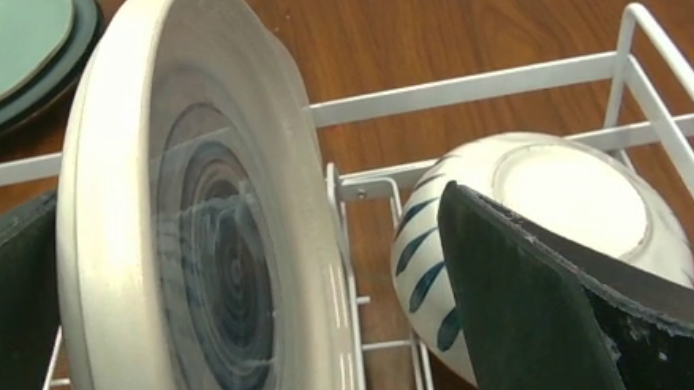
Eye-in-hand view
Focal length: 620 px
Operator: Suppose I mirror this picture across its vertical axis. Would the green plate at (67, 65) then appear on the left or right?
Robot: right
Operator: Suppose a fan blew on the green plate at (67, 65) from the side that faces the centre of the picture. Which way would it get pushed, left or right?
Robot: left
